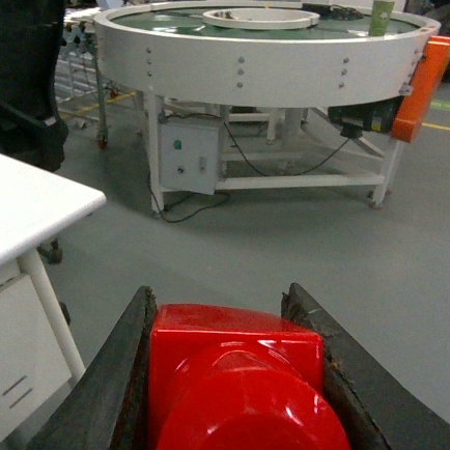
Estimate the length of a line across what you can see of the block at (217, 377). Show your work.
Actual span: about 3.0 cm
Endpoints: (148, 377), (322, 377)
Span in the image = 322 - 148 = 174 px
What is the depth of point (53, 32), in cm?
154.7
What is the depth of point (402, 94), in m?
1.74
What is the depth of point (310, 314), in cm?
8.5
